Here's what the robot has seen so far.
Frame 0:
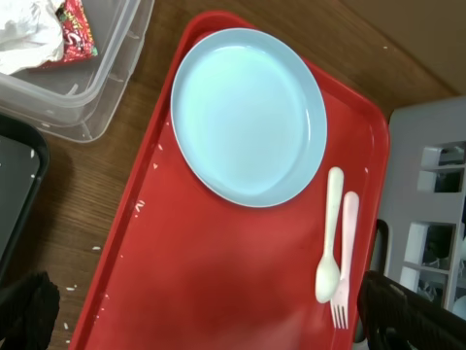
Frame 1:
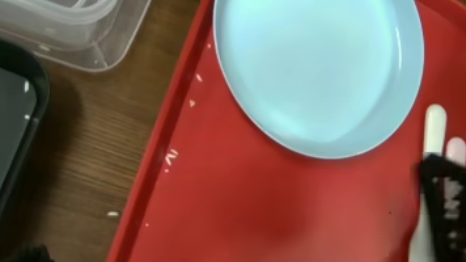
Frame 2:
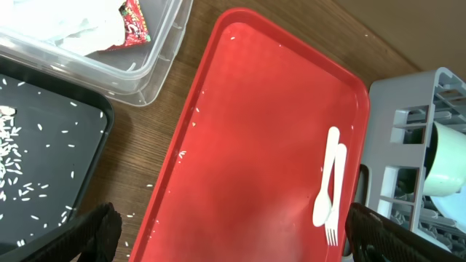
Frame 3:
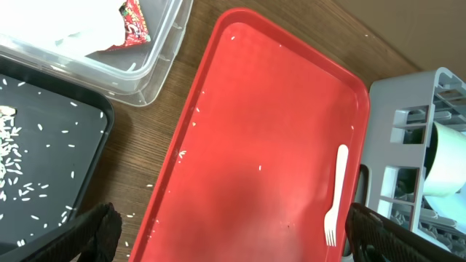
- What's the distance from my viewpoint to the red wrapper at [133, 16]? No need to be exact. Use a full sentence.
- Measured from the camera, the red wrapper at [133, 16] is 26 centimeters away.
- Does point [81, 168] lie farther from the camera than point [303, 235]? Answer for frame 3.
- no
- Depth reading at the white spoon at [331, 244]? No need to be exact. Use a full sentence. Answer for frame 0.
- Relative to the camera, the white spoon at [331, 244] sits at a depth of 38 centimeters.
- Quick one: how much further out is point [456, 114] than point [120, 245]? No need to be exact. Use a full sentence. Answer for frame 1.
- With point [120, 245] set to zero depth, point [456, 114] sits at 11 centimeters.
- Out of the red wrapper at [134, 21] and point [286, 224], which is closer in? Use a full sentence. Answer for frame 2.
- The red wrapper at [134, 21] and point [286, 224] differ in depth, and the closer of them is the red wrapper at [134, 21].
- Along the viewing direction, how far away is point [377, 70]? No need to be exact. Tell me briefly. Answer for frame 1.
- The camera sees point [377, 70] at a depth of 35 centimeters.
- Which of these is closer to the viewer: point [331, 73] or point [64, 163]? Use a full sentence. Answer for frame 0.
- Checking point [331, 73] against point [64, 163], the one with less depth is point [64, 163].
